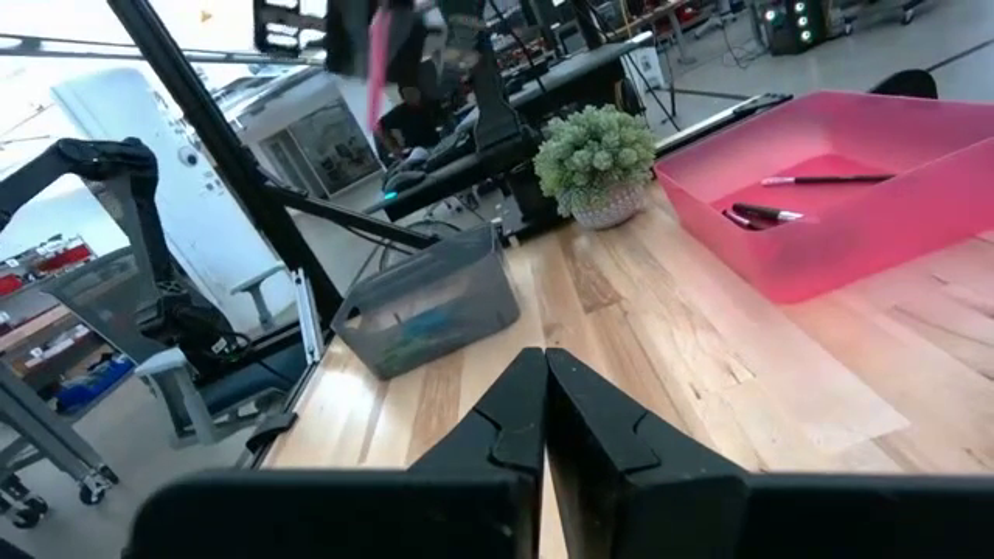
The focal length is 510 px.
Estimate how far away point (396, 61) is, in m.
0.392
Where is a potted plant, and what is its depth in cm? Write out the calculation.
Location: (595, 156)
Edges: (580, 222), (605, 107)
Apparent size = sqrt((605 - 580)^2 + (222 - 107)^2) = 118 px
Physical size: about 13.8 cm
Distance = focal length * physical size / apparent size = 510 * 13.8 / 118 = 59.6 cm
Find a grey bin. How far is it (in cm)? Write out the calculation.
Location: (437, 302)
Edges: (345, 342), (503, 271)
Apparent size = sqrt((503 - 345)^2 + (342 - 271)^2) = 173 px
Physical size: about 18.8 cm
Distance = focal length * physical size / apparent size = 510 * 18.8 / 173 = 55.4 cm
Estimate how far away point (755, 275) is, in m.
0.378
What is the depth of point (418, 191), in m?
1.307
